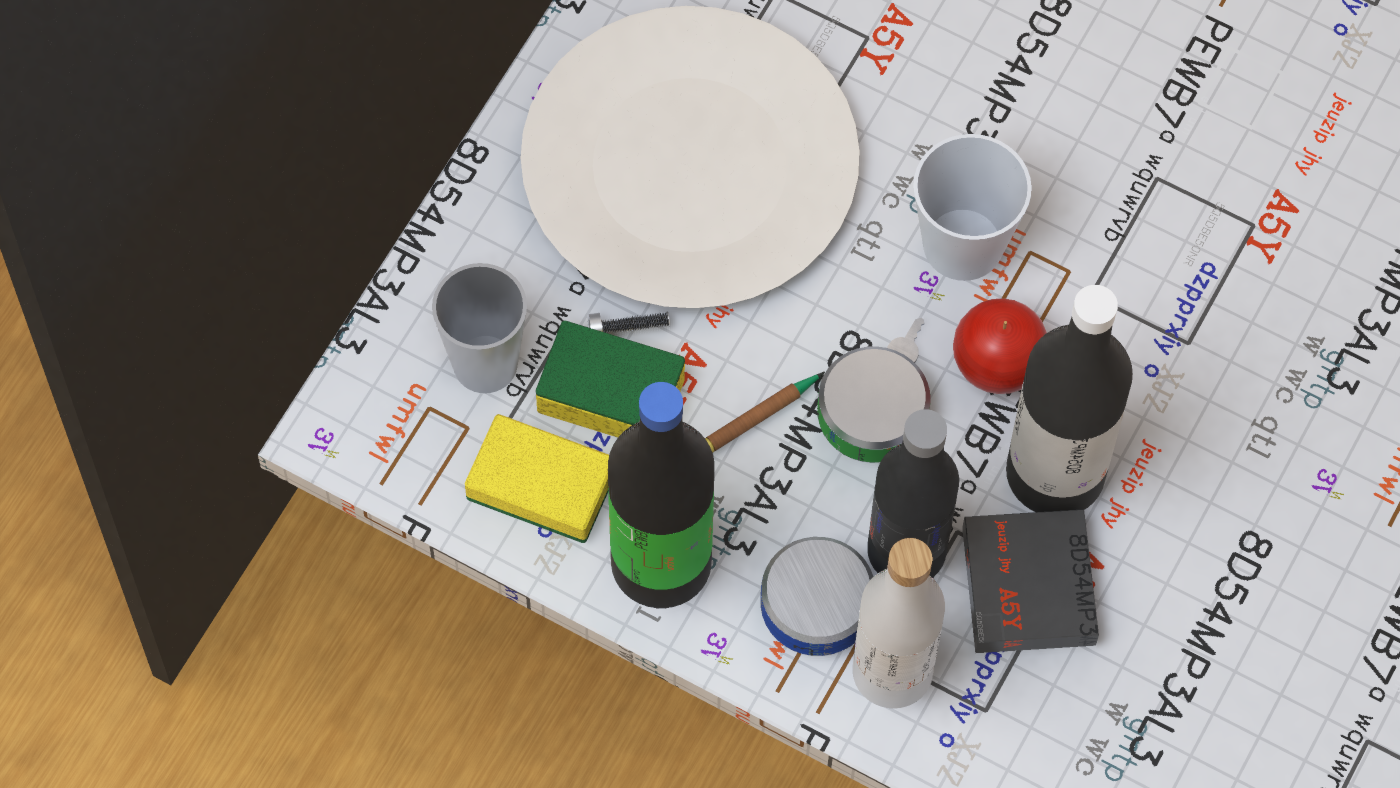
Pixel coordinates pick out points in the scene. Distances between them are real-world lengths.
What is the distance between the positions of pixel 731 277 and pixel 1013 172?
0.762ft

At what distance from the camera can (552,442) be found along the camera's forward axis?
2.955 metres

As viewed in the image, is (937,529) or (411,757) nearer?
(937,529)

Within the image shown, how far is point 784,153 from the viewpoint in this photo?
10.116 feet

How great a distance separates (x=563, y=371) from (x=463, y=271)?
11.1cm

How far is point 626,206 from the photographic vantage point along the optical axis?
10.051ft

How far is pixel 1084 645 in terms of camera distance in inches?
115.07

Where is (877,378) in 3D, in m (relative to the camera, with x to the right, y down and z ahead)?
(0.135, -0.012, 2.973)

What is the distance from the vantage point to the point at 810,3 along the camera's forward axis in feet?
10.308

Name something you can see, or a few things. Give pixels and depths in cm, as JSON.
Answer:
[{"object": "bottle", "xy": [1070, 409], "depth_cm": 279.0}, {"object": "plate", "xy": [690, 156], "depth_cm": 308.2}]

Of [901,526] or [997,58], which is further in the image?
[997,58]

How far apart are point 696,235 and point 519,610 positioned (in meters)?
0.769

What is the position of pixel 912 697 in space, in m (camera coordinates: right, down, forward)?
(0.157, 0.224, 2.891)

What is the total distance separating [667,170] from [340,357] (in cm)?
29.8

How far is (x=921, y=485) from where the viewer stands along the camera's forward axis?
279.1 centimetres

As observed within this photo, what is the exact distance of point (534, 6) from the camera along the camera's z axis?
3748 mm

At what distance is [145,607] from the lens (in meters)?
3.506

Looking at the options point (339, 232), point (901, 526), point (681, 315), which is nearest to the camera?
point (901, 526)
